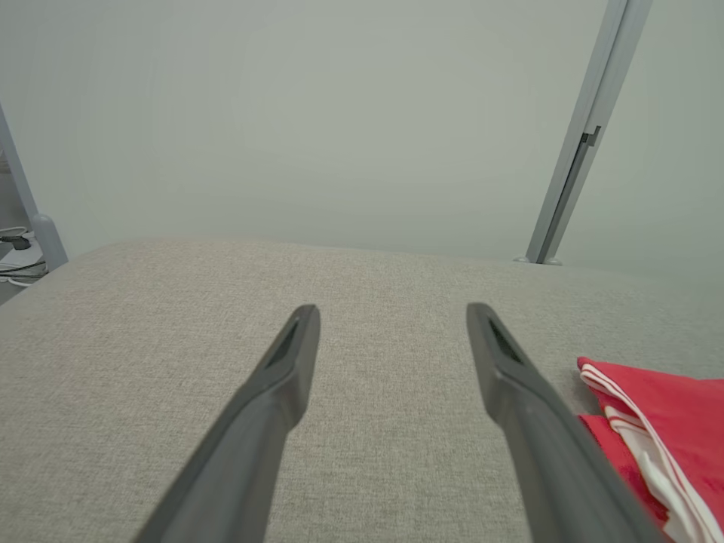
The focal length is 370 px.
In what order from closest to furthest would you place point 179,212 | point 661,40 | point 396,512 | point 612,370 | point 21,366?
point 396,512
point 612,370
point 21,366
point 661,40
point 179,212

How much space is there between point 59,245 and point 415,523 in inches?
36.75

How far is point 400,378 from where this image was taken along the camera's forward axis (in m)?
0.251

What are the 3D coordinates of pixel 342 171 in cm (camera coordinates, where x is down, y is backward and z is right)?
(-18.1, -68.0, -3.3)

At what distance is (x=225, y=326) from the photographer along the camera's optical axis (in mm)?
297

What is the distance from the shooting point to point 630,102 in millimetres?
582

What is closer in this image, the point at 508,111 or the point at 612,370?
the point at 612,370

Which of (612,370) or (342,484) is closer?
(342,484)

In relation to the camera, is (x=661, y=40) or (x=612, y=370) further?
(x=661, y=40)

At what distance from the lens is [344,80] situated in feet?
1.993

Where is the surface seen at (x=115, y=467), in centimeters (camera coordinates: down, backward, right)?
(10.2, -19.7, -12.8)

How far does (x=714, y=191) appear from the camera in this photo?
63.3cm

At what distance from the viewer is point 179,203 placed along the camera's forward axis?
734 mm

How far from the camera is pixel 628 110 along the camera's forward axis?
1.933 feet

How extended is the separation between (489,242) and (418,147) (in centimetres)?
23.9

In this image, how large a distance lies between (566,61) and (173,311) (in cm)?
65.6

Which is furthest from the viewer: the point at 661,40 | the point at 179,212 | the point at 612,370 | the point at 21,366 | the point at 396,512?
the point at 179,212

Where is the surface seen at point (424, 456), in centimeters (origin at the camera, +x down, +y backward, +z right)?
(10.5, -20.1, 3.6)

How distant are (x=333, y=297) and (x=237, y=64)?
0.475 metres

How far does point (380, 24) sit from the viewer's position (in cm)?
56.4

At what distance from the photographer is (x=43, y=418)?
22.3 centimetres

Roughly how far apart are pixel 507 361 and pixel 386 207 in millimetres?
645

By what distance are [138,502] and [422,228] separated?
0.619 metres
